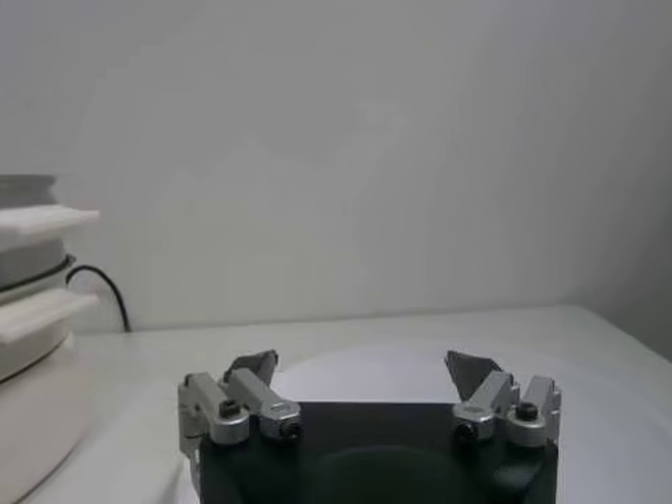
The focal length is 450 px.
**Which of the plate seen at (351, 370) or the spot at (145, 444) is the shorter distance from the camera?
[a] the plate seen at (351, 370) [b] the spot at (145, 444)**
[b] the spot at (145, 444)

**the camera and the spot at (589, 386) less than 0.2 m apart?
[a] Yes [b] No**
[b] No

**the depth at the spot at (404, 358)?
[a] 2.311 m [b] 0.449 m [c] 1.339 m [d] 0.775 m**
[b] 0.449 m

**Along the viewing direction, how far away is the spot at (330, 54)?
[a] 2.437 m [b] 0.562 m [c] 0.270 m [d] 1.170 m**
[b] 0.562 m

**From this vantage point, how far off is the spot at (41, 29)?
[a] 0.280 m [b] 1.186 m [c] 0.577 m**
[c] 0.577 m

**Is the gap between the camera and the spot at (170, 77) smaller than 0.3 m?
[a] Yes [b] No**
[b] No

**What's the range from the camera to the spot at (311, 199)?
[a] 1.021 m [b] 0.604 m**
[b] 0.604 m

